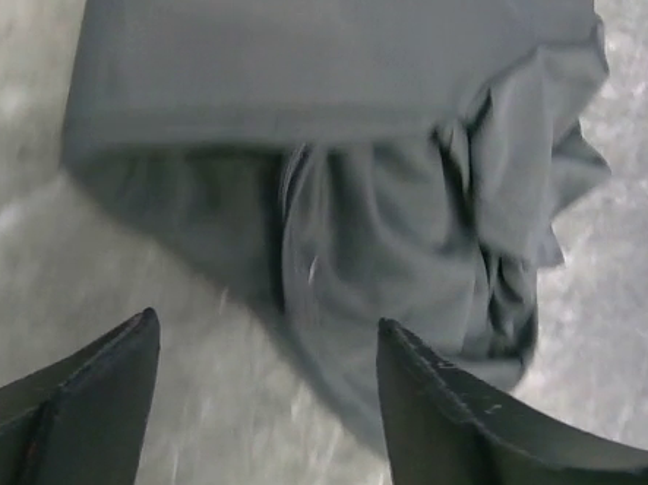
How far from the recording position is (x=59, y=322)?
6.97 inches

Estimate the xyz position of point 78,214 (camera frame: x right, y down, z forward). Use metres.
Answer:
(-0.078, -0.009, 0.177)

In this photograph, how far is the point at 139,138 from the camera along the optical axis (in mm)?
158

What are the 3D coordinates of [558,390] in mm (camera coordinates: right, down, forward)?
(153, 97, 380)

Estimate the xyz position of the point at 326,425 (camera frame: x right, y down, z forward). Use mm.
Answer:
(1, 83, 255)

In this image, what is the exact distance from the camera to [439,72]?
0.638ft

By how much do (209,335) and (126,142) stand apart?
84 millimetres

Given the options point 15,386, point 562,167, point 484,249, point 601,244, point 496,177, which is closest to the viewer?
point 15,386

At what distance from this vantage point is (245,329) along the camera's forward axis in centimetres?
22.2

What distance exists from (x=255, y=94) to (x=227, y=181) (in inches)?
1.31

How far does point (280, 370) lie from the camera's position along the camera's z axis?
0.770ft

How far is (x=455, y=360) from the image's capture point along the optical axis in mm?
275

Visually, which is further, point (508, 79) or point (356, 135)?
point (508, 79)

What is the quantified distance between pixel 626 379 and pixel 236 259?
367 millimetres

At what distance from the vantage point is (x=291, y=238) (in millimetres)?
203

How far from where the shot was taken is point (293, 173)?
19.6cm

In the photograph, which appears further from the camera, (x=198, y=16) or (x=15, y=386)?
(x=198, y=16)

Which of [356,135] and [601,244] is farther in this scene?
[601,244]

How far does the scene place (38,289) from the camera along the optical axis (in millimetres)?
172

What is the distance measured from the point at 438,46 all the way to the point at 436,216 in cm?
6.3

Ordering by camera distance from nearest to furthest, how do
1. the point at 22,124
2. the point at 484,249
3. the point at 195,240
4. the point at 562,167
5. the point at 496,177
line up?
1. the point at 22,124
2. the point at 195,240
3. the point at 496,177
4. the point at 484,249
5. the point at 562,167

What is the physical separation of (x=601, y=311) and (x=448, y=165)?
24.2 centimetres

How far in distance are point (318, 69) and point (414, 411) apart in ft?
0.37
